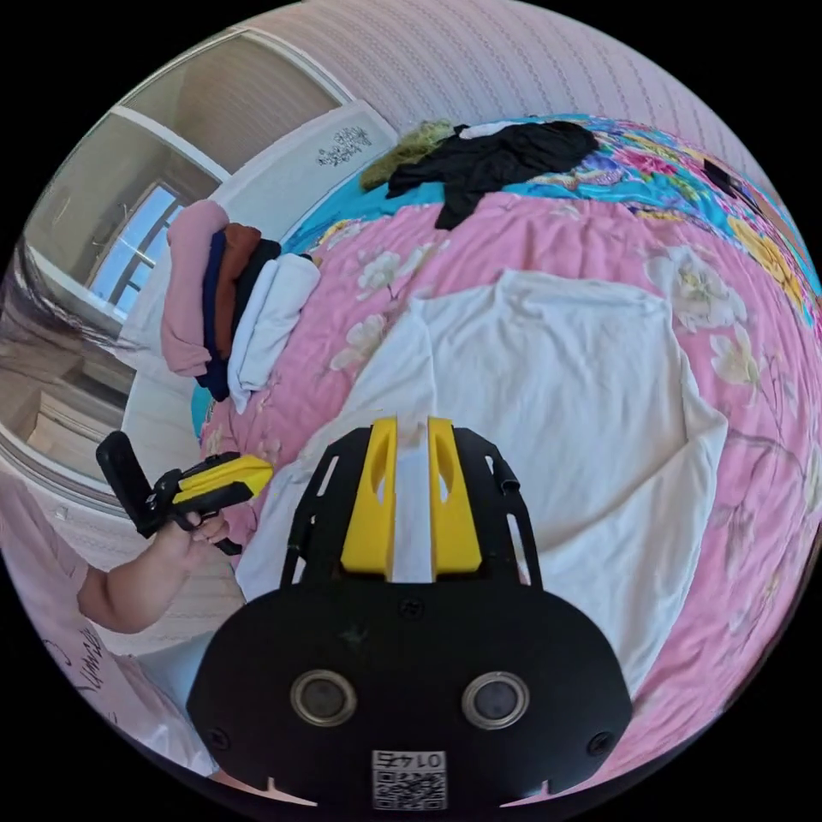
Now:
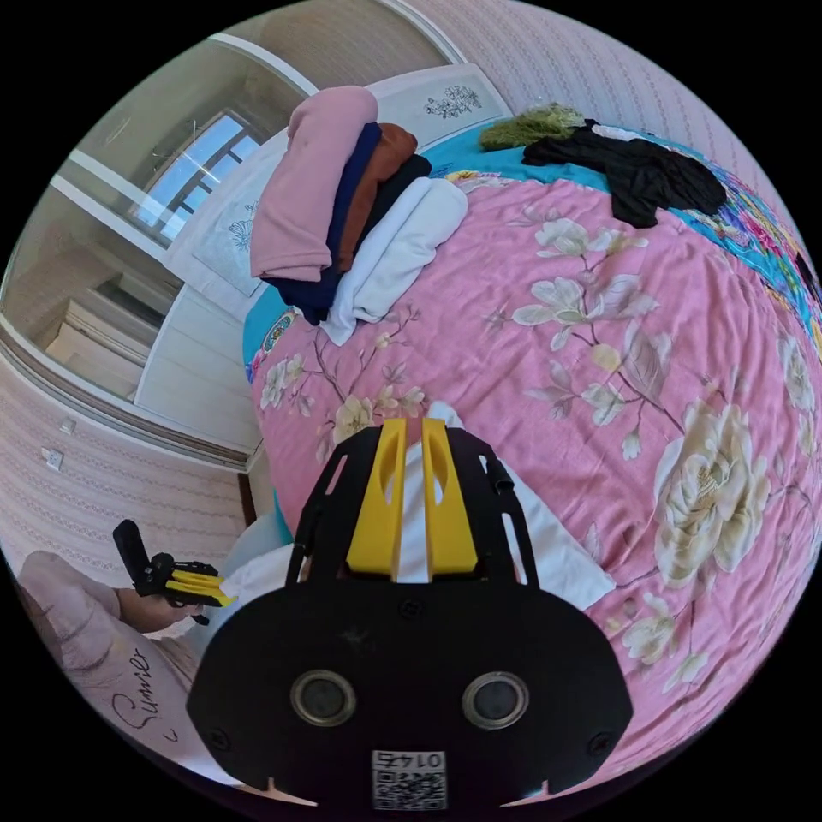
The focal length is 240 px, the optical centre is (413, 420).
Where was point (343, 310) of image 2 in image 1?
[234, 387]
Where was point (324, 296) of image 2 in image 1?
[219, 380]
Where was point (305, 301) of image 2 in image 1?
[208, 386]
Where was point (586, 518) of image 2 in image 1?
hidden
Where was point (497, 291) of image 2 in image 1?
[327, 344]
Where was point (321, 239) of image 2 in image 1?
[198, 343]
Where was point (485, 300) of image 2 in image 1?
[318, 356]
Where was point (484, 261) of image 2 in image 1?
[322, 319]
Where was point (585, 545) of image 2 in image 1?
hidden
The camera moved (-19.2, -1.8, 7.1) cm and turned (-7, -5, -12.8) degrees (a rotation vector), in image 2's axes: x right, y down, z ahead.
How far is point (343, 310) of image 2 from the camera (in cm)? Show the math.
Match in image 1: (234, 387)
Lens distortion: too large to triangulate
Estimated depth ≈ 36.0 cm
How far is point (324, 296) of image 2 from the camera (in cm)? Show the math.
Match in image 1: (219, 380)
Lens distortion: too large to triangulate
Estimated depth ≈ 33.7 cm
